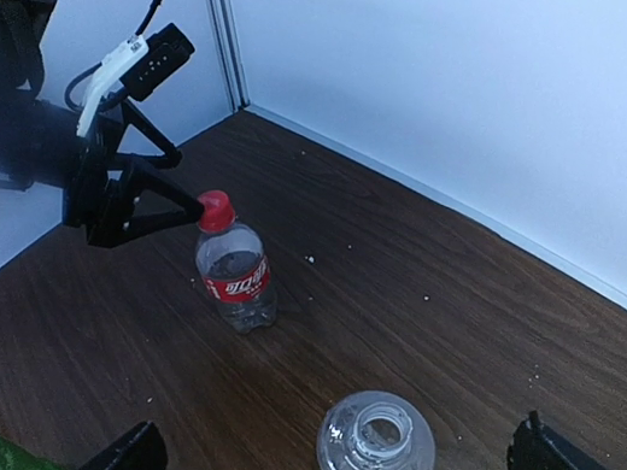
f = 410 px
Which one is closer up, point column 71, row 270 or point column 25, row 462?
Answer:
Point column 25, row 462.
Which one is closer up, point column 315, row 9 or point column 400, row 379?
Answer:
Point column 400, row 379.
Which one is closer up, point column 235, row 251 or point column 391, row 198?
Answer:
Point column 235, row 251.
Distance between point column 71, row 270 and point column 25, row 462 please
Answer:
Approximately 11.8 in.
Give the depth of point column 410, row 100 relative to the camera.
Answer:
Approximately 19.5 in.
If you measured straight from point column 391, row 198 to point column 315, row 9 with a ruler, what would you get?
Answer:
Approximately 11.3 in.
